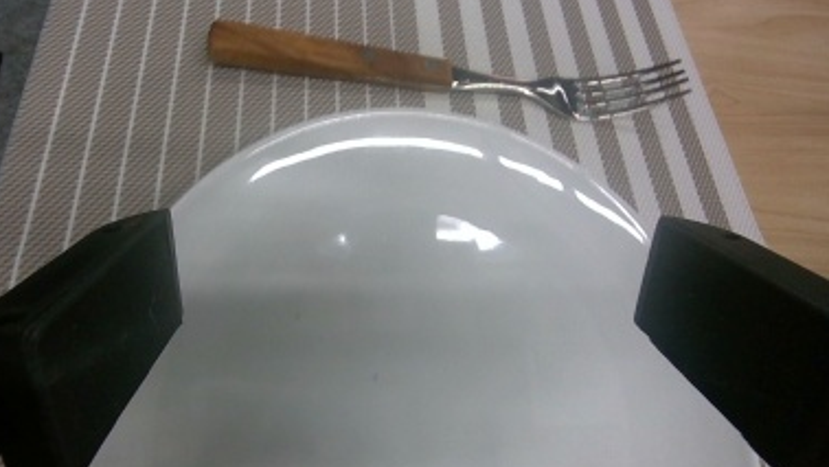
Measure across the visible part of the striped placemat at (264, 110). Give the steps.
True size ≈ 30.9 cm
Edges: (12, 138), (692, 65)
Size in pixels = √((692 − 12)² + (138 − 65)²) = 684 px
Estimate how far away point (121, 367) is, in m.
0.07
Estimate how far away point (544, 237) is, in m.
0.18
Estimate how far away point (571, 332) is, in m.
0.17
